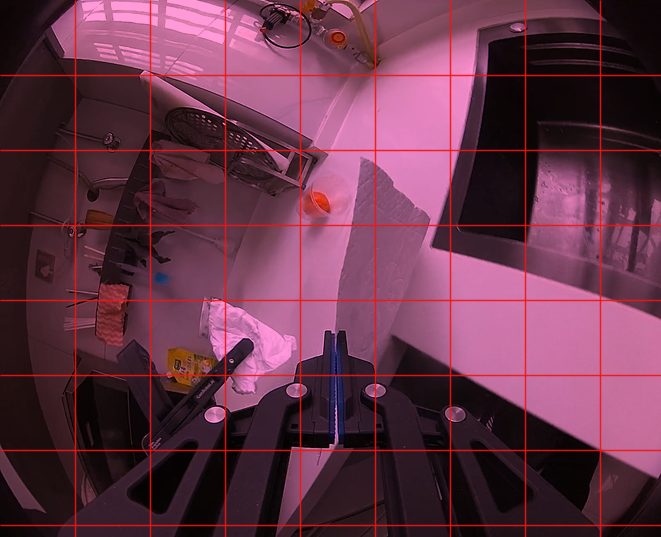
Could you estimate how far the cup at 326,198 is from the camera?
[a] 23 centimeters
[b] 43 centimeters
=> b
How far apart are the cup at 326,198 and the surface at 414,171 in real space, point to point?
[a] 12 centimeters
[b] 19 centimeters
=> b
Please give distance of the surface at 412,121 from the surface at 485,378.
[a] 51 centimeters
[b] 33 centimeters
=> b
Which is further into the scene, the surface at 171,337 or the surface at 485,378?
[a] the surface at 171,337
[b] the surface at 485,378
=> a
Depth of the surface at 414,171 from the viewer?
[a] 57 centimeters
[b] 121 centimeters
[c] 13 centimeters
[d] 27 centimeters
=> d
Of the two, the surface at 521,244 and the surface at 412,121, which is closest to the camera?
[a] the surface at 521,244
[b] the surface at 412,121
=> a
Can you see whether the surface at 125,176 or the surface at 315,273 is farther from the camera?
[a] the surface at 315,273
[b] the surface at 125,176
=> b
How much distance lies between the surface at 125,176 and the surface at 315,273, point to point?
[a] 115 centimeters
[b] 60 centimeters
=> b
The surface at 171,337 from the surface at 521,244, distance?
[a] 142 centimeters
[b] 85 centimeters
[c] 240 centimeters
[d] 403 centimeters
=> b
